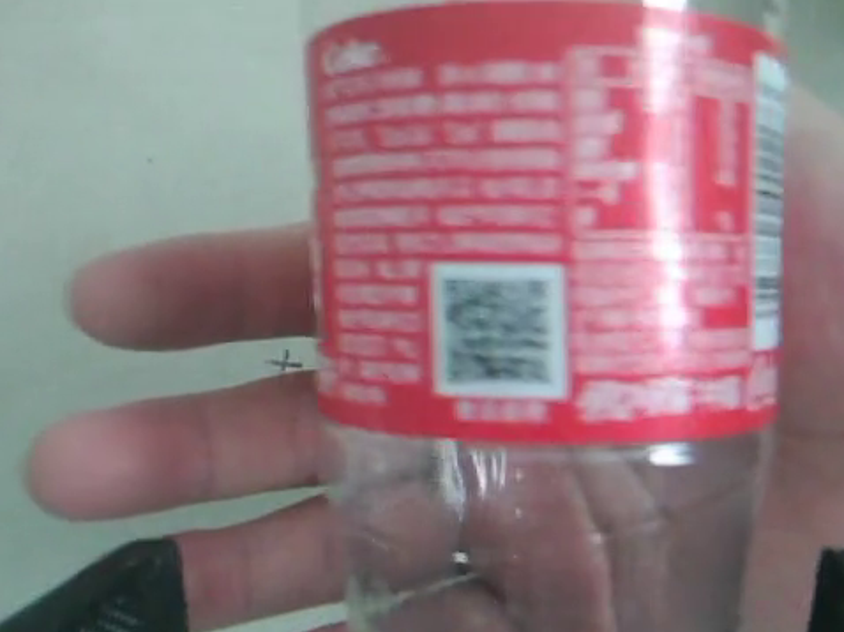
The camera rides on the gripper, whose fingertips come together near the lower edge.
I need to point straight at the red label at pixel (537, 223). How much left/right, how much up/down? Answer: The move is 0.2 cm to the right and 5.6 cm up.
